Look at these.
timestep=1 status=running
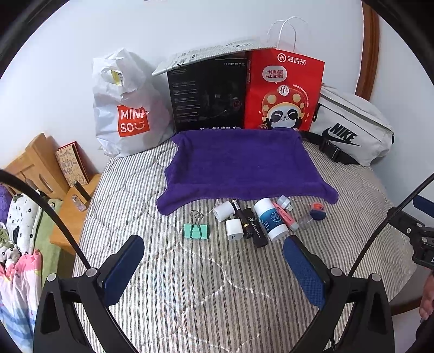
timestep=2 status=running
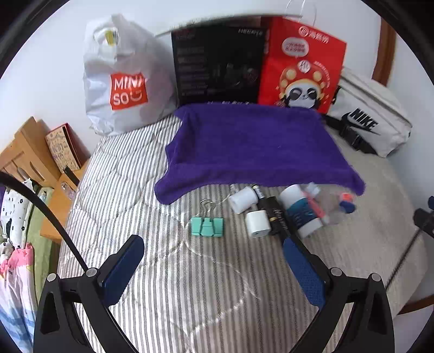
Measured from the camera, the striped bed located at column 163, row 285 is 18.0cm away.
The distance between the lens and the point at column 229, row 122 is 36.2cm.
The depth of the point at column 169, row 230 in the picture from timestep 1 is 30.0cm.
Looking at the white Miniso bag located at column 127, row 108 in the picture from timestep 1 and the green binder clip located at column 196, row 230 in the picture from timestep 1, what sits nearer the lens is the green binder clip.
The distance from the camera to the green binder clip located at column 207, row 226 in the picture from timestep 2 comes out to 21.9cm.
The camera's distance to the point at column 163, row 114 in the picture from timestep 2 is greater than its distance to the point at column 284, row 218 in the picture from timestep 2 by 15.9cm.
